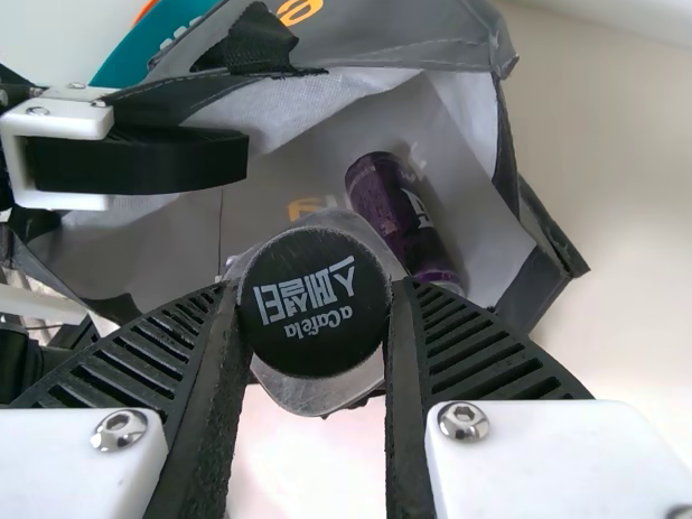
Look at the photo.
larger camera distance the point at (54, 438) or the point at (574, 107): the point at (574, 107)
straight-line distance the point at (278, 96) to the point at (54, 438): 18.3cm
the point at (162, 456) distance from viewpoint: 6.4cm
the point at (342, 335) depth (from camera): 10.8cm
